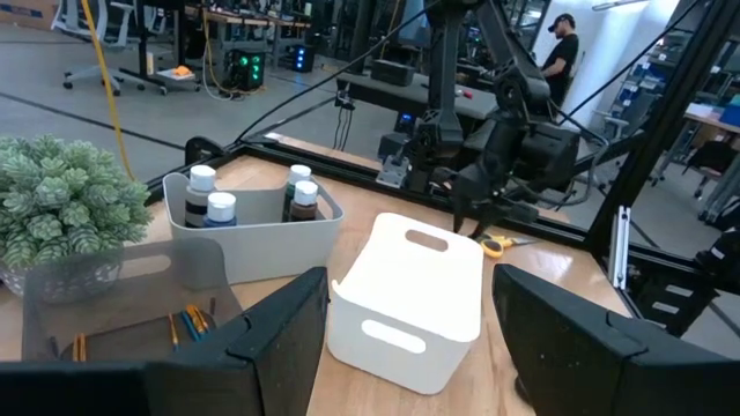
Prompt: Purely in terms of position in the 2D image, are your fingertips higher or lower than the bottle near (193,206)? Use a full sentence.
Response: In the 2D image, the fingertips appear lower than the bottle near (193,206).

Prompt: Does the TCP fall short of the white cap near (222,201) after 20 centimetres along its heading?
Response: yes

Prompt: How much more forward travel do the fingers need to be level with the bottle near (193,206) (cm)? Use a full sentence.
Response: Measured along the approach axis, the fingertips are short of the bottle near (193,206) by 31.3 centimetres.

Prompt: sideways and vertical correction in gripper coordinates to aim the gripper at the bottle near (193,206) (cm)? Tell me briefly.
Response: Move 22.0 centimetres to the left and 8.7 centimetres down.

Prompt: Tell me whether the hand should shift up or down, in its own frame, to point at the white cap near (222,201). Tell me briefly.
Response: Move the gripper down.

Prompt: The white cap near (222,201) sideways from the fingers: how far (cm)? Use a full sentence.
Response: The side-to-side move that centers the gripper on the white cap near (222,201) is 16.5 centimetres to the left.

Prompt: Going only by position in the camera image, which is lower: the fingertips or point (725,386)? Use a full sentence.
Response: In the camera image, point (725,386) appears lower than the fingertips.

